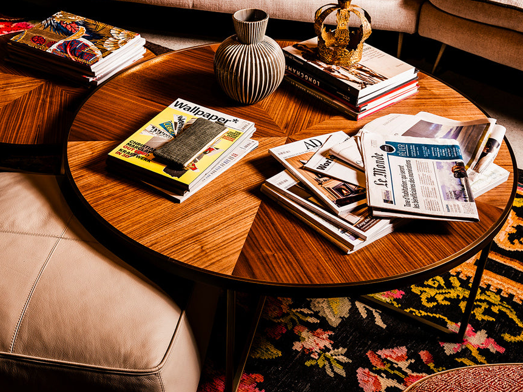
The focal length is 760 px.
Q: I'm wondering whether the ribbed ceramic vase is less wide than 0.1 m.
A: no
Q: Compute the norm of the vector from the gold crown ornament at x=342, y=34 to the book with floral cover at x=74, y=43. Give it in m.
A: 0.61 m
